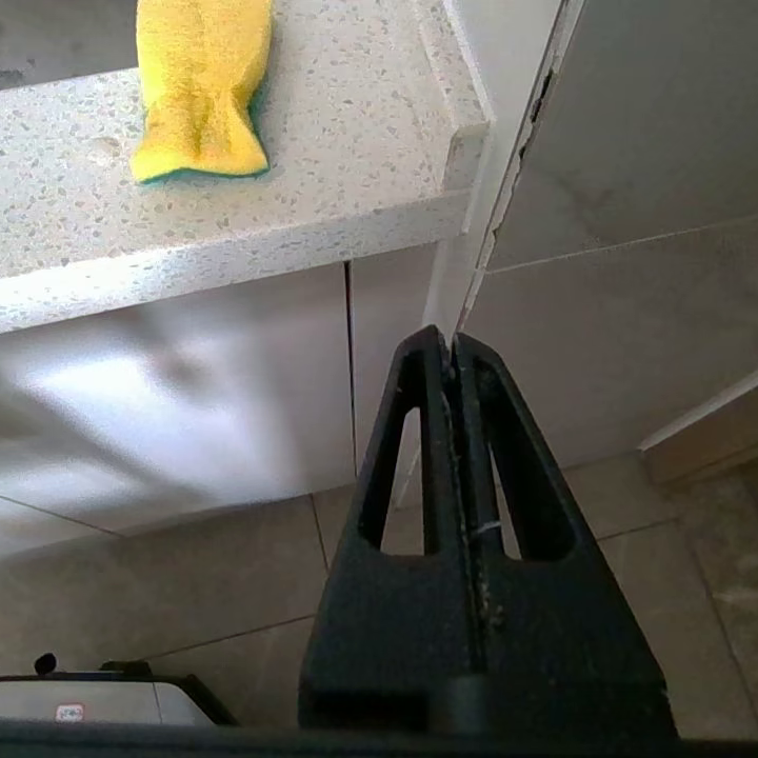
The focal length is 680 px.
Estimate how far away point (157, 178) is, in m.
0.303
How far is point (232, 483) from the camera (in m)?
0.925
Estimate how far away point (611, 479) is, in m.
1.247
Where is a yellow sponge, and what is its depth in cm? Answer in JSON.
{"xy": [204, 38], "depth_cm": 30.5}
